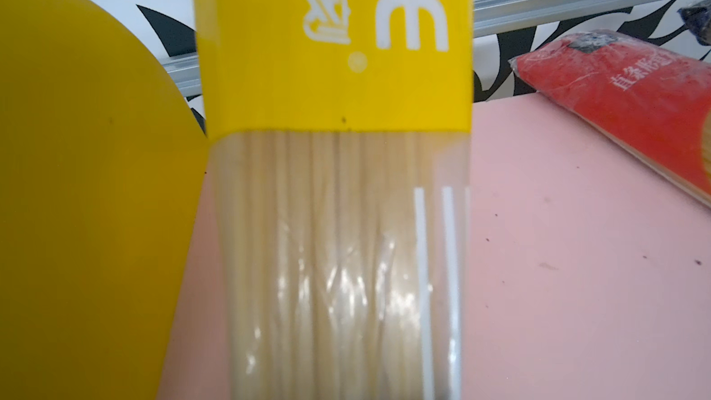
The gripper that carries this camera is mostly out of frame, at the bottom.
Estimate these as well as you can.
How far does the red-ended spaghetti bag @ (682,111) sit from the gripper fingertips? In centimeters, please. No need to be exact. Format: JSON
Answer: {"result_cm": 22}
